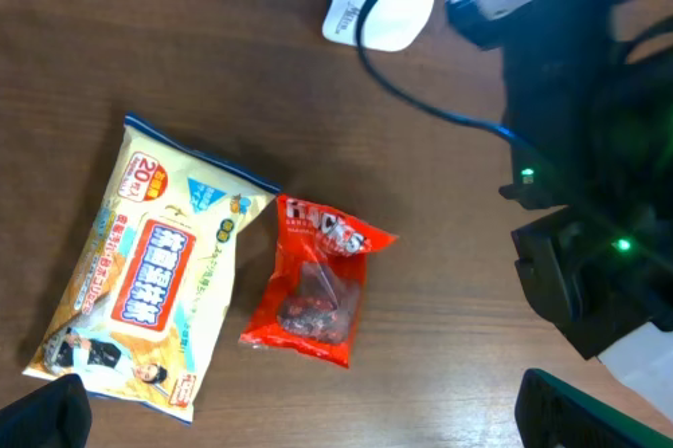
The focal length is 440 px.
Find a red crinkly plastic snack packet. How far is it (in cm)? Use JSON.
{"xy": [306, 315], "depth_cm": 36.1}
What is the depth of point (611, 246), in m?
0.22
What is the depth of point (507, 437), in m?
0.46
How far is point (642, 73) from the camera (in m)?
0.18
